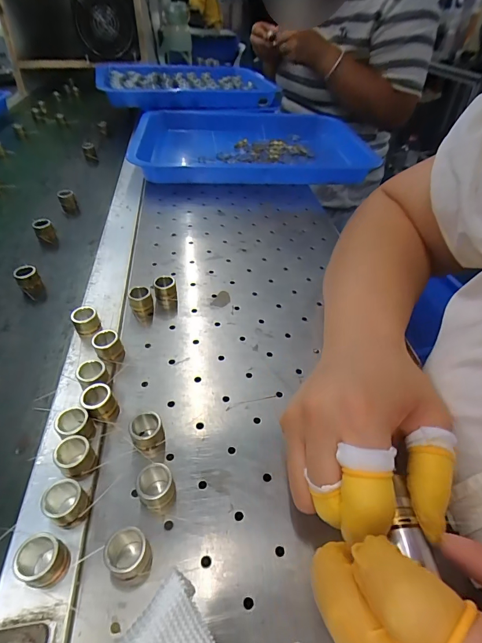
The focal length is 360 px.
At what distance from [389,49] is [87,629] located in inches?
54.89

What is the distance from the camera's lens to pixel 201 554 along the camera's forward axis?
0.193 metres

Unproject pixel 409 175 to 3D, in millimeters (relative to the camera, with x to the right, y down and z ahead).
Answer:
(160, -138, 338)

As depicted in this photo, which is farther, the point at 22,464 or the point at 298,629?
the point at 22,464

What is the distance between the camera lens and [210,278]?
0.378 m

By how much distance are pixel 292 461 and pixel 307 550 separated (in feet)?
0.177

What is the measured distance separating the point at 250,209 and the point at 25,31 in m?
1.446

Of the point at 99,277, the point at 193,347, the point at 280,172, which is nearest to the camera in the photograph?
the point at 193,347

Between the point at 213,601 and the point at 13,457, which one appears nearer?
the point at 213,601

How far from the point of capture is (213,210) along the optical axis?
0.492 metres

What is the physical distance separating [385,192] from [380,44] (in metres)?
0.971

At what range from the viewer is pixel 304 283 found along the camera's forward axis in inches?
14.94

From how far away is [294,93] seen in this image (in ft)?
3.764

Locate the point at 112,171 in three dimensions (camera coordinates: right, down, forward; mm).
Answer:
(-225, -262, 626)

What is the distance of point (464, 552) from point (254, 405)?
0.155m

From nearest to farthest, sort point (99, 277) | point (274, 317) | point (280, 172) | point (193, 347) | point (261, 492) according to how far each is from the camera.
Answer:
point (261, 492), point (193, 347), point (274, 317), point (99, 277), point (280, 172)

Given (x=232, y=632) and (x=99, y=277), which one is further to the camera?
(x=99, y=277)

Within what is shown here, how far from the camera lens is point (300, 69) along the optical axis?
3.407 feet

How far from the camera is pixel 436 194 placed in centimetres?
26.2

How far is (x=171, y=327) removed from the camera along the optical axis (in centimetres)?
32.1

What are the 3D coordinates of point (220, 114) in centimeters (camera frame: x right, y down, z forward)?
(-4.4, -45.1, 78.1)

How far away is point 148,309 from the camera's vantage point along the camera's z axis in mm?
328

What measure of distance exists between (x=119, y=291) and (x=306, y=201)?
31.7cm
